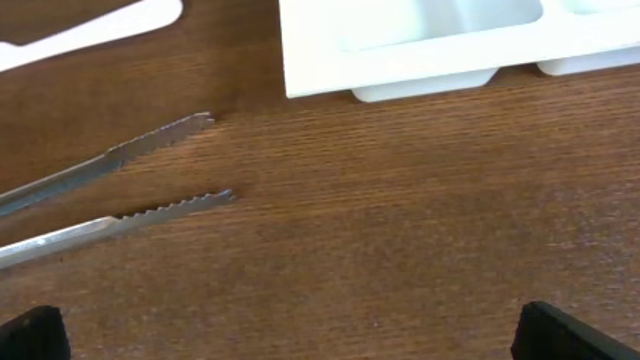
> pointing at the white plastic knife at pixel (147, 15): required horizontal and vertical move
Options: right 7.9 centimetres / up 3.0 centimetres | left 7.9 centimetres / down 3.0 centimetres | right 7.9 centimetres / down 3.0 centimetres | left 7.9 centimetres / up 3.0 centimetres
left 7.9 centimetres / up 3.0 centimetres
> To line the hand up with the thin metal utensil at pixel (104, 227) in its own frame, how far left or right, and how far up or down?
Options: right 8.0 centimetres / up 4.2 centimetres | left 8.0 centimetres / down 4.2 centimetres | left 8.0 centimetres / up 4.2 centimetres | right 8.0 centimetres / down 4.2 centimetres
left 8.0 centimetres / down 4.2 centimetres
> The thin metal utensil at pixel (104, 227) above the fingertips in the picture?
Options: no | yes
yes
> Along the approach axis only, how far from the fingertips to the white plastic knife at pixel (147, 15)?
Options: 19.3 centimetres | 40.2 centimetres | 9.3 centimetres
19.3 centimetres
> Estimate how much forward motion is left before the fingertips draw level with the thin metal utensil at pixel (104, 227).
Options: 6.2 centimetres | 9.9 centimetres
9.9 centimetres
